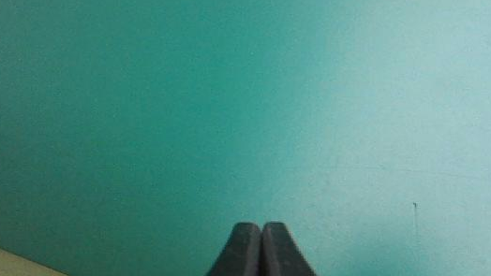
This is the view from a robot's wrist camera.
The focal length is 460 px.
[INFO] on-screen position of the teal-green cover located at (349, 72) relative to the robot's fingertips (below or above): above
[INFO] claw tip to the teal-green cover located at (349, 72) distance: 8 in
